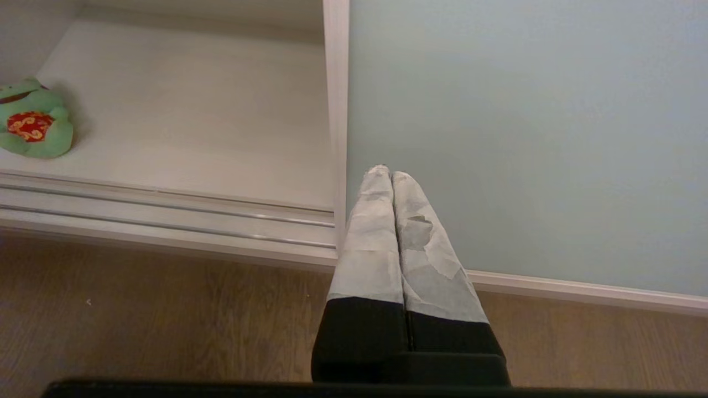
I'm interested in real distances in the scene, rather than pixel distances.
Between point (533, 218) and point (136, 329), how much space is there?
69.5cm

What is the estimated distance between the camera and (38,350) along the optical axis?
632 mm

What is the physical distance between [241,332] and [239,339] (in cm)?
1.2

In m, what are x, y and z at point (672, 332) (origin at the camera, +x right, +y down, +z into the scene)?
(0.634, 0.266, 0.709)

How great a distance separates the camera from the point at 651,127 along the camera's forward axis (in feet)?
0.964

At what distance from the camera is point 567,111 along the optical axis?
281 millimetres

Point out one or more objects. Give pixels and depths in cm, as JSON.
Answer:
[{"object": "wooden floor", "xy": [138, 320], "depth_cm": 66.1}, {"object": "sliding wardrobe door", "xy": [525, 137], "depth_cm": 31.0}, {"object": "green plush toy", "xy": [35, 119], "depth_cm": 66.6}]

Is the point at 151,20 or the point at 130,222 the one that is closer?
the point at 130,222

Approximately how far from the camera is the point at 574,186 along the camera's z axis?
366mm

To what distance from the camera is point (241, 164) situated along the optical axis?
0.722 metres

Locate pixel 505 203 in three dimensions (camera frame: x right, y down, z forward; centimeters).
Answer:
(17.0, 0.3, 40.7)

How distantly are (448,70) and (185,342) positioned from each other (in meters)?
0.653

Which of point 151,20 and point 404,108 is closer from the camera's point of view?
point 404,108

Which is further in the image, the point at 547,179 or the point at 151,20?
the point at 151,20

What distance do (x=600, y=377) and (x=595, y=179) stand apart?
0.519m

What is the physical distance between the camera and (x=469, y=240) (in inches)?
19.98

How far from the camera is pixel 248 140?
2.448 feet

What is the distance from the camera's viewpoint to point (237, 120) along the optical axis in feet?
2.508
